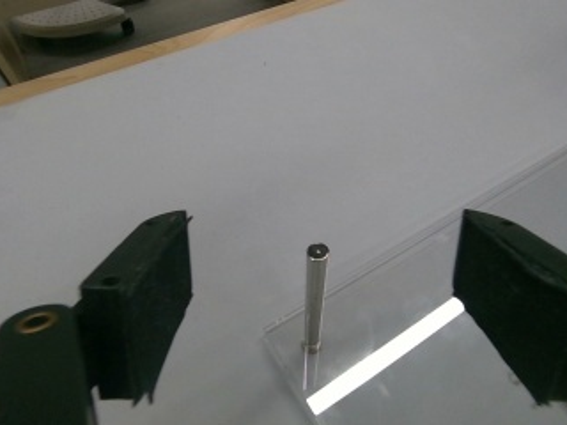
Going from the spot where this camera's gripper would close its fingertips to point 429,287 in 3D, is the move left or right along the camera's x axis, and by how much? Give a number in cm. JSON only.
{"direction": "right", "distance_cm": 5.6}

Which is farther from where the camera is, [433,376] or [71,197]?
[71,197]

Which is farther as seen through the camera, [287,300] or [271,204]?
[271,204]

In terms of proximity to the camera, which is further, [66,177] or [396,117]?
[396,117]

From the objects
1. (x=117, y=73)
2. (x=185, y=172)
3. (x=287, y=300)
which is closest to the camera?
(x=287, y=300)

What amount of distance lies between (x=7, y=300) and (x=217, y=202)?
10.7 centimetres

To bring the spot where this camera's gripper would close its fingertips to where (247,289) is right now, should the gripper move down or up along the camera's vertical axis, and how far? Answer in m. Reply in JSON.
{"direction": "down", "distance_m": 0.027}

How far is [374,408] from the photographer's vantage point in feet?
0.465

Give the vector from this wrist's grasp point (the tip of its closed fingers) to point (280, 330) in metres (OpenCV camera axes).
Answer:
(-0.010, 0.042, 0.048)

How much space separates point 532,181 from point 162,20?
1775 millimetres

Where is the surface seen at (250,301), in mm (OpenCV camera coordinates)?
(-15, 40, 171)

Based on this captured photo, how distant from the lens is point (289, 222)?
19.8 cm

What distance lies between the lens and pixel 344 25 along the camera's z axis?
12.94 inches

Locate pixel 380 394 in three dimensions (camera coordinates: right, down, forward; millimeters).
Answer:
(36, 69, 145)

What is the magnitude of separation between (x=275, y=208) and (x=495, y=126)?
0.491 feet

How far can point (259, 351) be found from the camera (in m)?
0.156

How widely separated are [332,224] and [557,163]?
0.136 meters

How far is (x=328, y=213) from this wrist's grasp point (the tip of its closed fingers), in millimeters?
88

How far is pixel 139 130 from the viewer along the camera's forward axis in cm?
25.0

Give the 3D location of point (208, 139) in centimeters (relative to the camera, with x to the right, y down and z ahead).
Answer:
(-4.7, -4.6, 24.2)

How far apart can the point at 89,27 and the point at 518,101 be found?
5.413 ft

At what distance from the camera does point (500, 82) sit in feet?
0.881

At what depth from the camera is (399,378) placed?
0.485 feet

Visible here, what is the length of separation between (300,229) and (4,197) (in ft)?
0.556

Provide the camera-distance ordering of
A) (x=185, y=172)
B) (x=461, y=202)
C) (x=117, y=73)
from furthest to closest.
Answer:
(x=117, y=73) > (x=185, y=172) > (x=461, y=202)

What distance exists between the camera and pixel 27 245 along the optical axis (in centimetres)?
19.5

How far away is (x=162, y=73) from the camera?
292 mm
